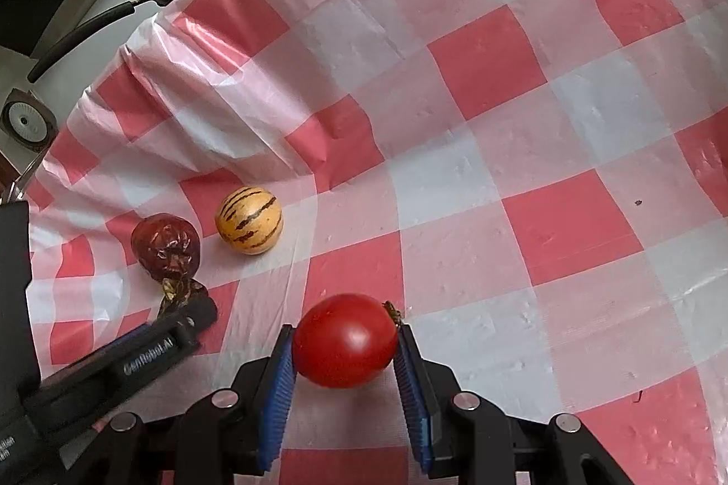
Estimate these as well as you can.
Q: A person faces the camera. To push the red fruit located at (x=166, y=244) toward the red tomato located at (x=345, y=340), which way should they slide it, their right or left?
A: Left.
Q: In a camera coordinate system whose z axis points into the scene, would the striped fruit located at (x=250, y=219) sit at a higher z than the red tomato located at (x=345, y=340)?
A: Yes.
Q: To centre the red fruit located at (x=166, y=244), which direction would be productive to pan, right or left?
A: Left.
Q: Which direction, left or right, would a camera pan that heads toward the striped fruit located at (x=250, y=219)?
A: Left.
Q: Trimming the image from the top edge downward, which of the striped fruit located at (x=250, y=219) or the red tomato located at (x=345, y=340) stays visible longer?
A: The red tomato.
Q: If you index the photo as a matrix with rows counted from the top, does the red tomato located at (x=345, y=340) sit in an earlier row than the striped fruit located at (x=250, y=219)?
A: No.
